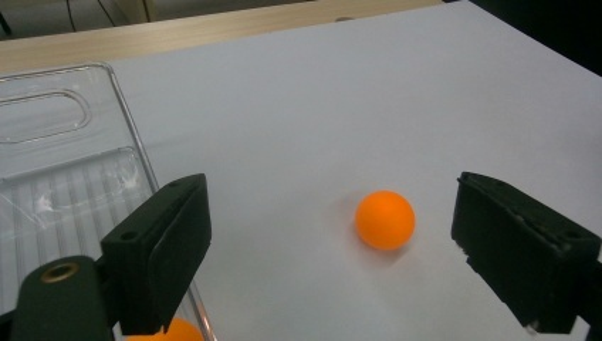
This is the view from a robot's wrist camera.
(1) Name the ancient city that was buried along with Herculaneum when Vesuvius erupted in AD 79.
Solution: The city was Pompeii.
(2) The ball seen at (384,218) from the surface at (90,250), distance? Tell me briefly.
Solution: Roughly 183 mm in a straight line.
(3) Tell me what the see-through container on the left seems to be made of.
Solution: It seems to be made of clear plastic.
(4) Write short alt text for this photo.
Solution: Black gripper jaws above a pale table with orange balls
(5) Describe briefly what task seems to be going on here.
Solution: Moving orange balls with a gripper
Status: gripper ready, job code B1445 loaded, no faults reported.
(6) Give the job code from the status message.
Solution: B1445
